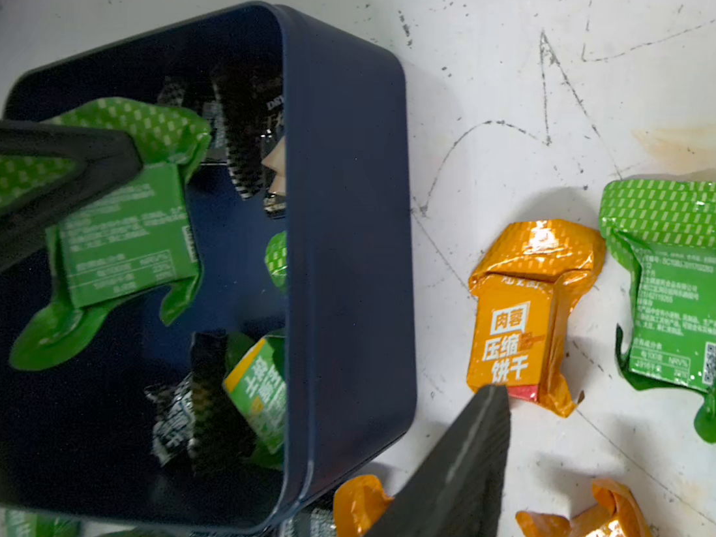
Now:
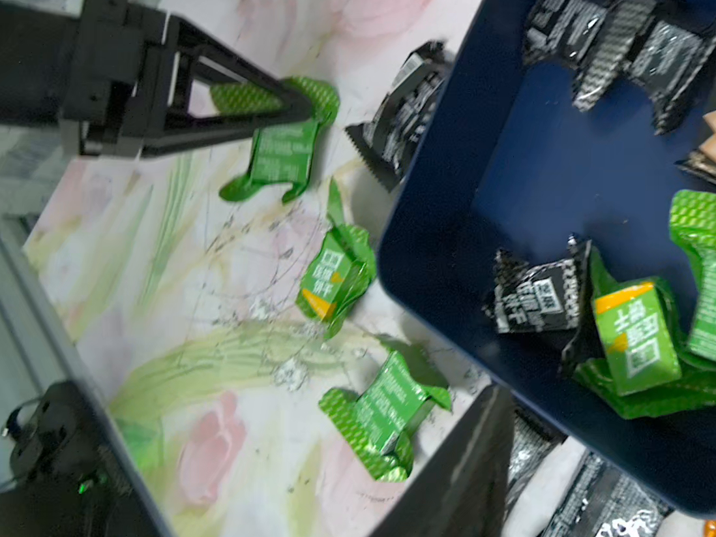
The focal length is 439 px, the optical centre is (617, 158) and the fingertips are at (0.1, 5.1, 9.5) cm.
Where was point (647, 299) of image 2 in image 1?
[265, 352]
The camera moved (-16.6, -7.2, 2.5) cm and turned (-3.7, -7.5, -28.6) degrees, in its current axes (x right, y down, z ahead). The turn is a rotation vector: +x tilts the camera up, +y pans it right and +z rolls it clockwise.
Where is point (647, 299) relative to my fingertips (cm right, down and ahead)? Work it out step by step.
In image 1: (265, 352)
Lens distortion: small
With the camera's turn undone = (265, 352) rotated by (3.7, 7.5, 28.6) degrees = (317, 147)
Disparity in x = 317 - 647 = -330 px
Pixels from centre = 317 - 617 = -300 px
Depth = (focal length * move right - pixels from centre * move ahead) / disparity = (439 * (-16.6) - (-300) * 2.5) / (-330) = (-7287.4 - (-750)) / (-330) = -6537.4 / (-330) = 19.8 cm
Right of the camera ≈ 1.4 cm
Down from the camera ≈ 5.9 cm
Offset = (right, down, depth) - fingertips = (1.4, 5.9, 19.8) - (0.1, 5.1, 9.5) = (1.3, 0.8, 10.3) cm
Would closing now pinch that exact spot? no
